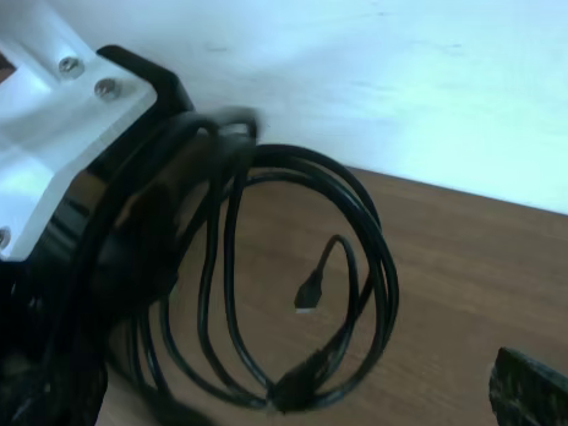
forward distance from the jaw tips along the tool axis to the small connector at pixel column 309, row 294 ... 32.0 cm.
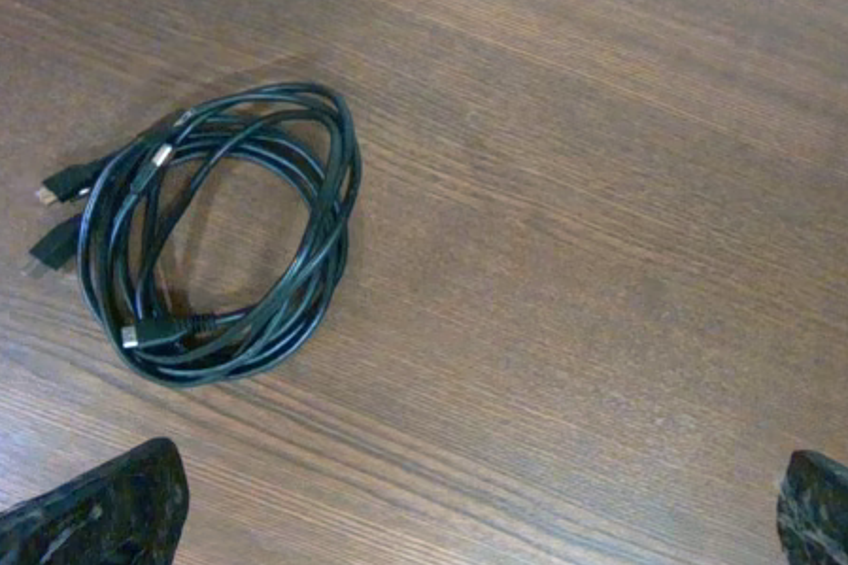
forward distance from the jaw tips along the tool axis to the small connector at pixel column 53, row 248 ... 22.6 cm.
